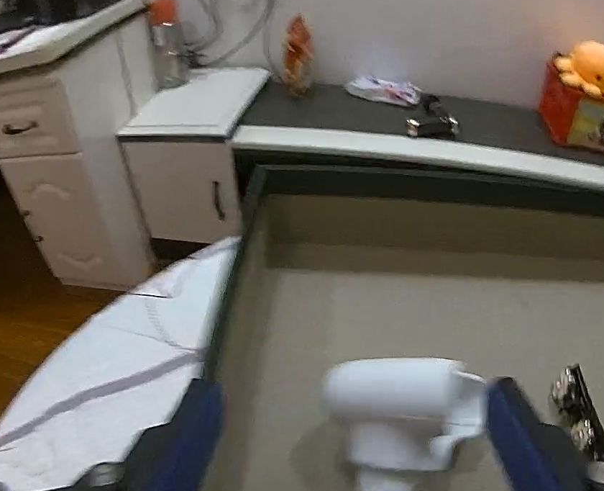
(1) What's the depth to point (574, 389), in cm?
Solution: Depth: 17.5 centimeters.
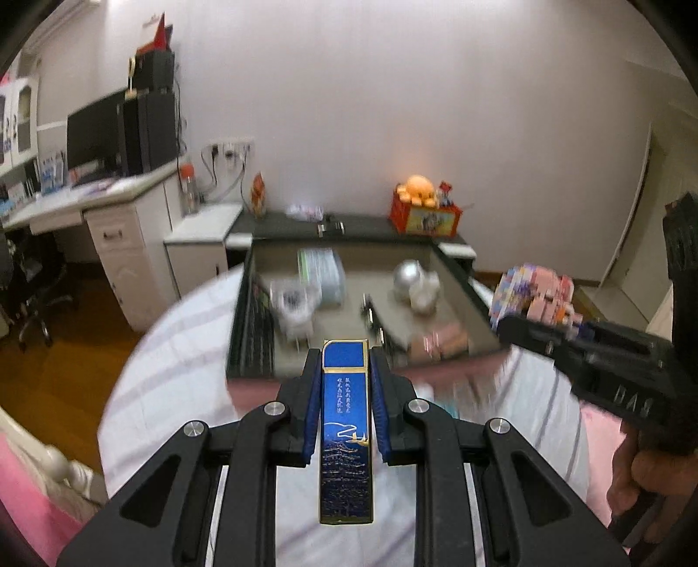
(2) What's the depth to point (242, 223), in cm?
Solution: Depth: 120.6 centimeters.
